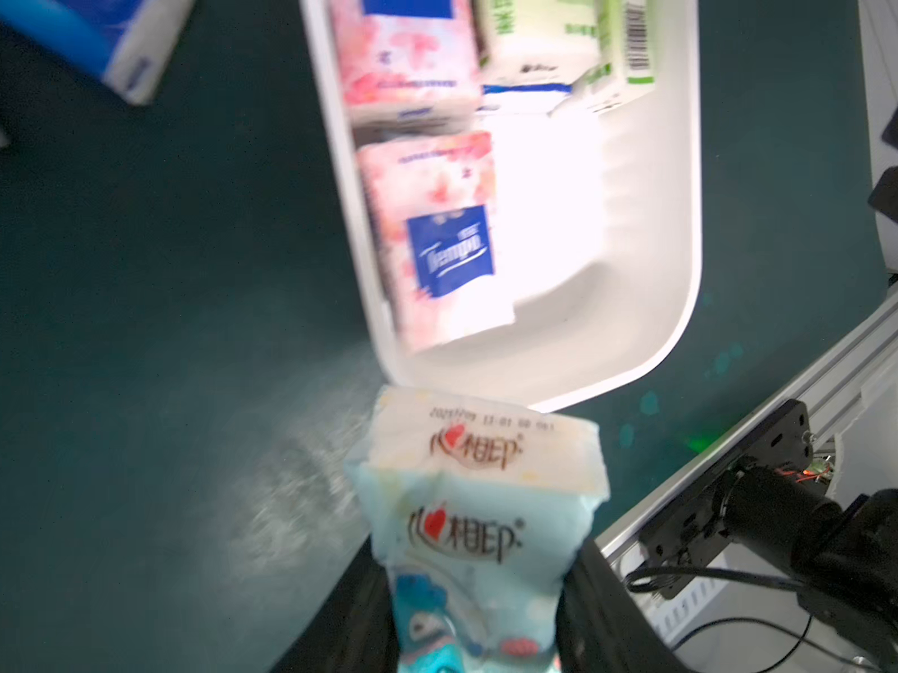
Input: Of the light blue cartoon packet at pixel x=477, y=478 and the pink packet at pixel x=428, y=178, is the pink packet at pixel x=428, y=178 the one that isn't nearer the camera?
Output: yes
Input: If the gripper ignored the item closer to the image's bottom edge, which of the light blue cartoon packet at pixel x=477, y=478 or the pink packet at pixel x=428, y=178 would it pick?
Output: the pink packet
